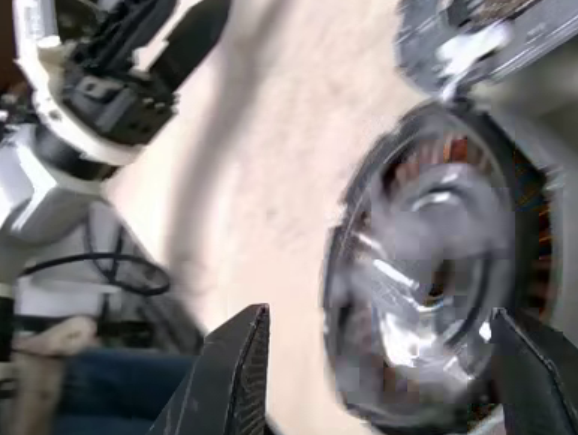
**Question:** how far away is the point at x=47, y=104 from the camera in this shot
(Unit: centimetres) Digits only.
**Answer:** 32.0

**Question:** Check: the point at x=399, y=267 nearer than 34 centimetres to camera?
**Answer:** yep

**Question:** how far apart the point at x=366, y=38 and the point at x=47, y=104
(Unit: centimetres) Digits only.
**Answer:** 18.1

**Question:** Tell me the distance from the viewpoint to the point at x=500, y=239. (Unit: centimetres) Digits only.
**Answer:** 11.7

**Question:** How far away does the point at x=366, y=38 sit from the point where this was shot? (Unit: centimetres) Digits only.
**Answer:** 23.2

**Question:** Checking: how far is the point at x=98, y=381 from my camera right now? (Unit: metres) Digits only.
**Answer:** 0.852

